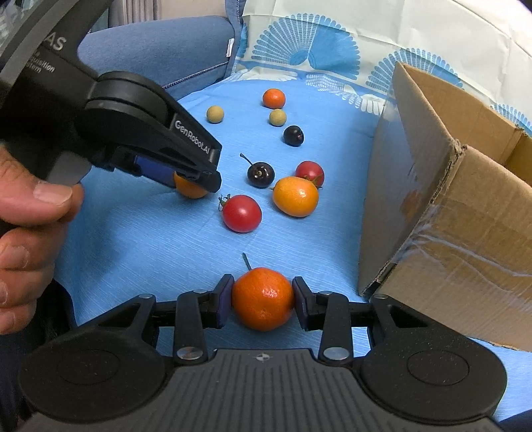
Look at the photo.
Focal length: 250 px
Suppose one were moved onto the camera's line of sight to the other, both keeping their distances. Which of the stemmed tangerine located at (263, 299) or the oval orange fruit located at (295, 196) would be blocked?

the oval orange fruit

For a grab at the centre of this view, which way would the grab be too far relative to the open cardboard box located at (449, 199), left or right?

left

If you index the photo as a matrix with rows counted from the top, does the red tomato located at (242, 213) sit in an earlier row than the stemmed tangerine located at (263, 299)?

yes

